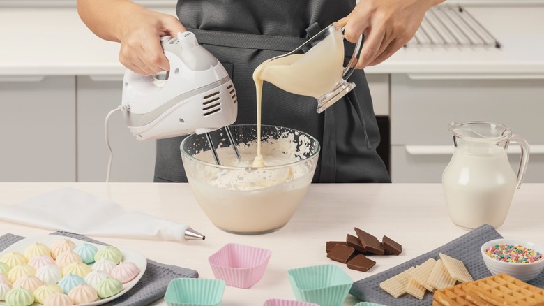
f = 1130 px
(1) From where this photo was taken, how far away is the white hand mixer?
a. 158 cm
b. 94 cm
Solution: a
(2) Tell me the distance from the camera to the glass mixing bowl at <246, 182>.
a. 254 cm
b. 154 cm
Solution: b
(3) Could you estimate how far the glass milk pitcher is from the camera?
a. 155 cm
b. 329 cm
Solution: a
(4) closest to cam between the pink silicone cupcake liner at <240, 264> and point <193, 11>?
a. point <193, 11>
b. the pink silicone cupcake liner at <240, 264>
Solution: b
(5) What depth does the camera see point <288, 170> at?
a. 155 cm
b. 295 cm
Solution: a
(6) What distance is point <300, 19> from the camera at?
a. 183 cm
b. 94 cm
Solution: a
